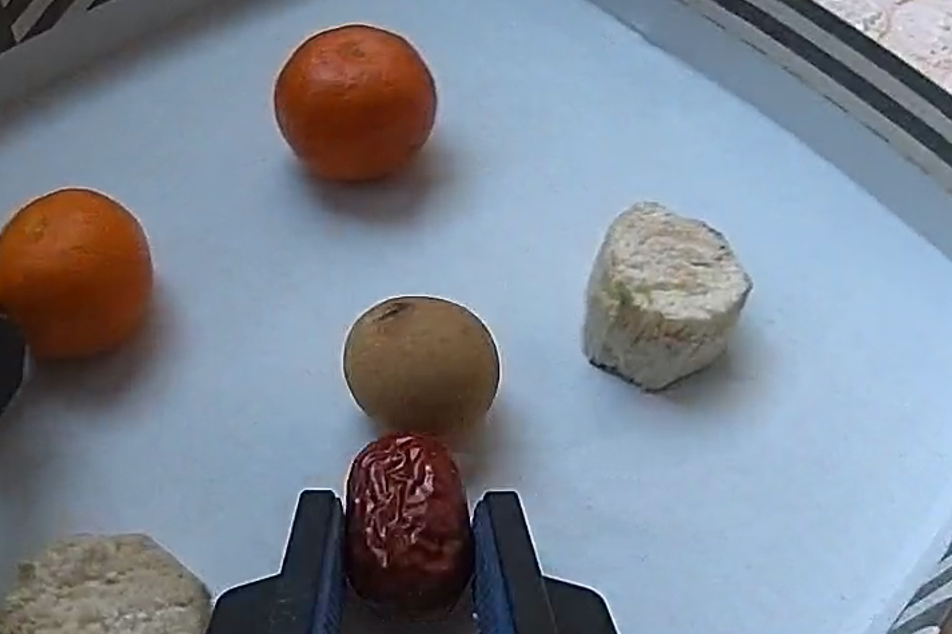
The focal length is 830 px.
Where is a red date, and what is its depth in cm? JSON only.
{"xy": [403, 541], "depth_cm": 11.2}
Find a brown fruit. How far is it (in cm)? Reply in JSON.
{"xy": [419, 361], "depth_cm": 12.7}
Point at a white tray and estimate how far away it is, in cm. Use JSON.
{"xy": [783, 522], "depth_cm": 12.8}
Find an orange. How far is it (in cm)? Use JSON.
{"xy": [70, 275], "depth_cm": 13.5}
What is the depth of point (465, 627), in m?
0.120
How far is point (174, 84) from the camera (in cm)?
20.0
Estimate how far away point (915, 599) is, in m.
0.100
